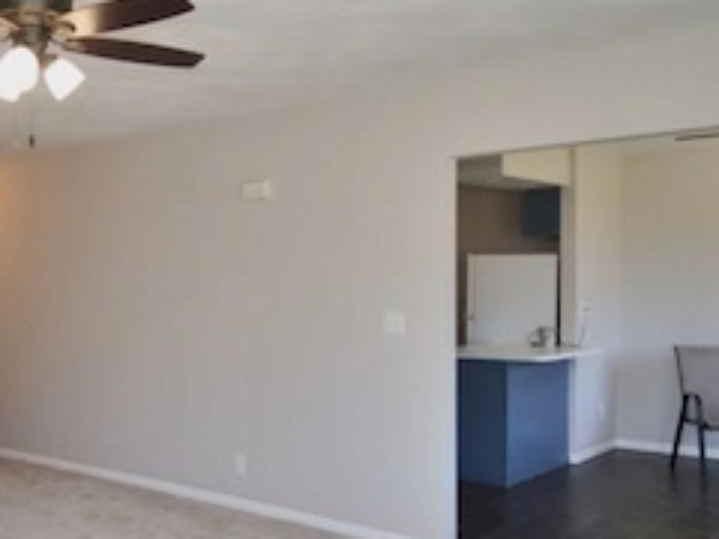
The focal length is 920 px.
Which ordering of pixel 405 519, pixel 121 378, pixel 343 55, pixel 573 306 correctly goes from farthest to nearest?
pixel 573 306, pixel 121 378, pixel 405 519, pixel 343 55

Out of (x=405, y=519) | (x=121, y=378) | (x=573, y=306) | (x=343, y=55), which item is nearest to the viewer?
(x=343, y=55)

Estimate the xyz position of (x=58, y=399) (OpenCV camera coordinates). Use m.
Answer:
(-2.19, 0.95, 6.37)

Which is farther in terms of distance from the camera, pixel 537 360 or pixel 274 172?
pixel 537 360

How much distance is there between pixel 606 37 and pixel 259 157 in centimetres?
207

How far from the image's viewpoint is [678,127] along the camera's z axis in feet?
13.0

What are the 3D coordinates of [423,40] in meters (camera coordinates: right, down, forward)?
(0.23, -0.92, 3.88)

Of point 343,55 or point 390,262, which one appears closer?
point 343,55

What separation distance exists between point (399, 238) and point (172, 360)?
1811mm

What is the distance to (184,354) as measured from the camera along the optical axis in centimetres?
565

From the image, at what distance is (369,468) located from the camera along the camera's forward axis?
16.1ft

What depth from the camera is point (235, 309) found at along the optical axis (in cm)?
542

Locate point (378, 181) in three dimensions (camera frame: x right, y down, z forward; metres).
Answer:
(0.07, -0.45, 4.85)

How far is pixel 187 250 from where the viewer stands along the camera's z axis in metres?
5.62

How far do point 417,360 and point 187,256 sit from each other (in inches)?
67.3

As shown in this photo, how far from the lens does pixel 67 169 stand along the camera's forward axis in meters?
6.27

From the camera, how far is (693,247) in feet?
25.0

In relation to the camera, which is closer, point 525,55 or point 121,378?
point 525,55

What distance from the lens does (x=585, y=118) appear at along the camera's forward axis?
4161mm

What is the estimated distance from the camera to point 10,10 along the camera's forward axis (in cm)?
273

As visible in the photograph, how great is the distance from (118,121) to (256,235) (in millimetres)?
1075

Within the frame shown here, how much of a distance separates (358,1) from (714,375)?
495cm

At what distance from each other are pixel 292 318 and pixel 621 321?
362 centimetres
